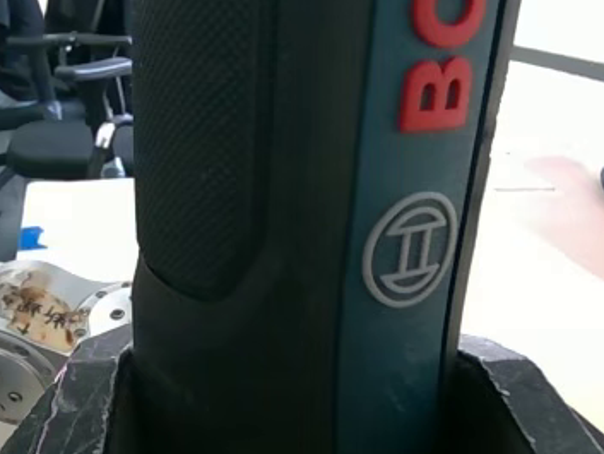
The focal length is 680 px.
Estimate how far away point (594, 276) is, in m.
0.458
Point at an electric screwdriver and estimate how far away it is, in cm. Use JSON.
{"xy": [325, 12], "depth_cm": 5.4}
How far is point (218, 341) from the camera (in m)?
0.065
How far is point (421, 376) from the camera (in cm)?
6.9
